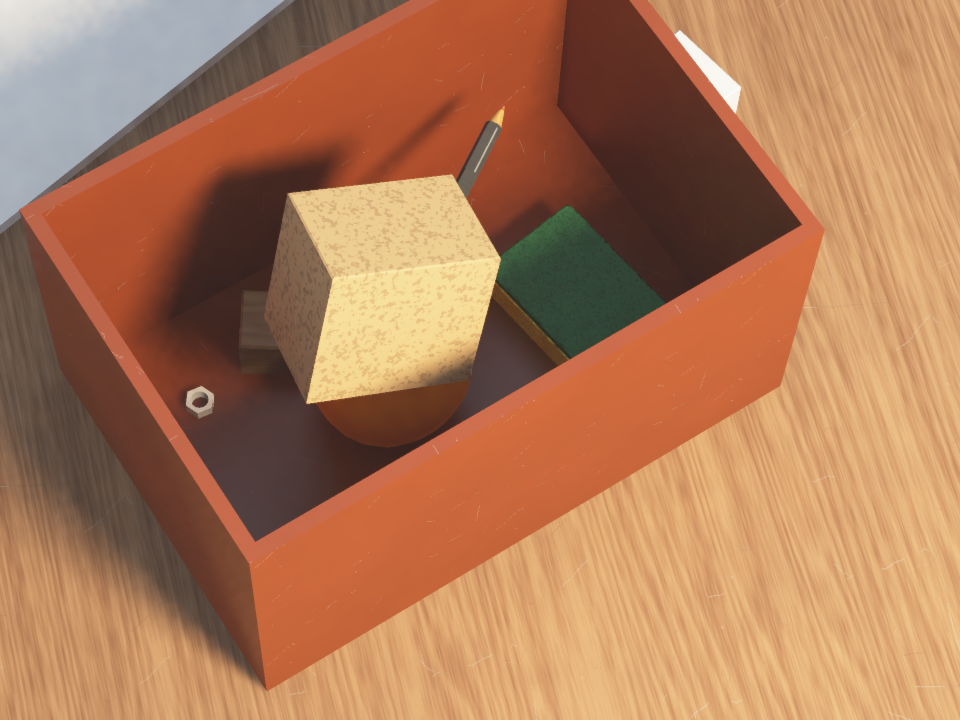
What distance is there between the nut at (x=195, y=395) and pixel (x=841, y=588), in cm?
33

Tell me how far into the scene the nut at (x=195, y=395) sits, measured from the camera. (in cm)
144

Tell me the distance between the sponge at (x=570, y=287) and the box at (x=380, y=287). (in cm)
19

Would you say the box at (x=380, y=287) sits under 240 cm away from the camera? True or false?
True.

depth from camera for pixel (x=214, y=153)
(in cm)
134

distance from camera to the sponge at (x=570, y=287), in cm?
144

